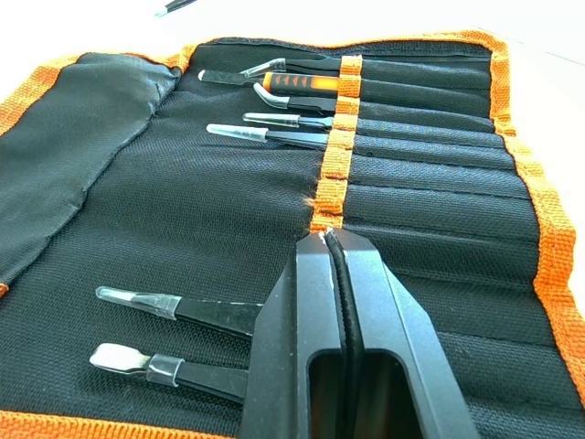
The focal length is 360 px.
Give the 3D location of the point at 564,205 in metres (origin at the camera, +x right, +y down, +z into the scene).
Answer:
(0.096, -0.005, 0.125)

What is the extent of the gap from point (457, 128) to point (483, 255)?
0.230 feet

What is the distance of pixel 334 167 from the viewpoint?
133mm

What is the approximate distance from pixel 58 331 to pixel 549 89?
0.233 meters

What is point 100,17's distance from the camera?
252 millimetres

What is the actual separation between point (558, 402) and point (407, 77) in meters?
0.144

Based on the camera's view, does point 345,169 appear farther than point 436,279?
Yes

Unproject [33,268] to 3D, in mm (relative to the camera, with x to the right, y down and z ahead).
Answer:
(-82, 15, 111)

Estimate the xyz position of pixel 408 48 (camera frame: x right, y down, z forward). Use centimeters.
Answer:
(6.1, -9.1, 18.7)

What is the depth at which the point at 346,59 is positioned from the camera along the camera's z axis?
18.2cm

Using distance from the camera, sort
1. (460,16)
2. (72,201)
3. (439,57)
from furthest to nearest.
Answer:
(460,16) > (439,57) > (72,201)

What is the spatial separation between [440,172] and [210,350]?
9.9 centimetres

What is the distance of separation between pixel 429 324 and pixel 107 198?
4.55 inches

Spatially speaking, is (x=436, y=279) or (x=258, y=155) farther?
(x=258, y=155)

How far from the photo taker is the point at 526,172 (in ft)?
0.423

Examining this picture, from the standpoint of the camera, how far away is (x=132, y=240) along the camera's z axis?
4.63 inches

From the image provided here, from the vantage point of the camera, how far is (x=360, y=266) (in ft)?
0.242

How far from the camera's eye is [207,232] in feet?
0.396

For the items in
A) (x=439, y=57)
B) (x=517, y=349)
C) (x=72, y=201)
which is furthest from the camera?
(x=439, y=57)

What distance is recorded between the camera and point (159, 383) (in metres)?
0.090

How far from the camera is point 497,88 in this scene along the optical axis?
166 mm

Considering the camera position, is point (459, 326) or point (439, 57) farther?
point (439, 57)

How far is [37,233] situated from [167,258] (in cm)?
4.7
